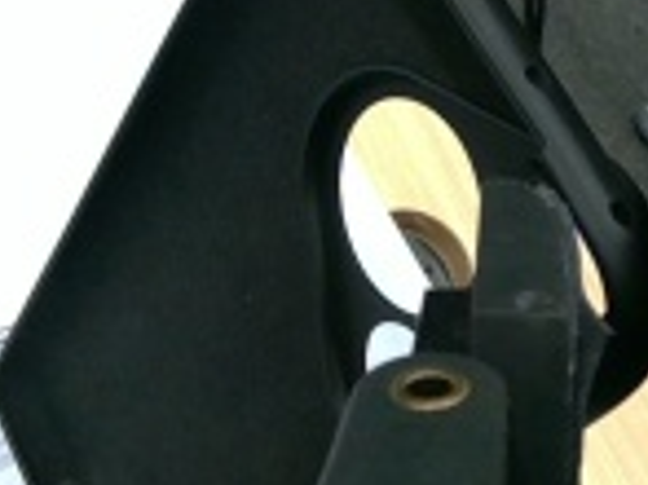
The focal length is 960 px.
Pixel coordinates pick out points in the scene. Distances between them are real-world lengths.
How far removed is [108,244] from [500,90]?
0.102 metres

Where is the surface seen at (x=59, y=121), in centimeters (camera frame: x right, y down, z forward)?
(-8.4, -4.0, 33.6)

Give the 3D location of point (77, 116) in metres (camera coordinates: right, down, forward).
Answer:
(-0.079, -0.042, 0.339)

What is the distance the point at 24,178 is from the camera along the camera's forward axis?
324mm

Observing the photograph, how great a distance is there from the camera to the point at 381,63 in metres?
0.104

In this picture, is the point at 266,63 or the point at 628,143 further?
the point at 628,143

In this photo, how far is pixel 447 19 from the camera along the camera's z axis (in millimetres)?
94

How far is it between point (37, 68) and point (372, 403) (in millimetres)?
298

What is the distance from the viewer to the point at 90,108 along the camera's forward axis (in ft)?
1.125

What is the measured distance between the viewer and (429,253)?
386 millimetres

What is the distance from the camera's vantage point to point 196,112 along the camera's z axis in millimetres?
143

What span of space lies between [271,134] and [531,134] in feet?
0.150

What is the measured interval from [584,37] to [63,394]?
54.87 inches

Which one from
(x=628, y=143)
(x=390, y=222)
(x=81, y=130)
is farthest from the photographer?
(x=628, y=143)

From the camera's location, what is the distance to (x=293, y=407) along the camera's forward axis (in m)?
0.148

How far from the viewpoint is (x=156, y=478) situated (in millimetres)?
189

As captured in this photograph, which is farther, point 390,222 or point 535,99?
point 390,222

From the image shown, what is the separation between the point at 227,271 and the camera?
0.152m

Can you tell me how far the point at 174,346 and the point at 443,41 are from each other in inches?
3.70

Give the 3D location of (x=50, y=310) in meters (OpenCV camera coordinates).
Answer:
(-0.050, 0.013, 0.197)

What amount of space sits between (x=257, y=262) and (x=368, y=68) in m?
0.045

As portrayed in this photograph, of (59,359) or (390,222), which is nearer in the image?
(59,359)

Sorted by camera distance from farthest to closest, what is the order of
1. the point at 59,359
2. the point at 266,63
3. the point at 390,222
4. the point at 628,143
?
the point at 628,143 > the point at 390,222 > the point at 59,359 > the point at 266,63
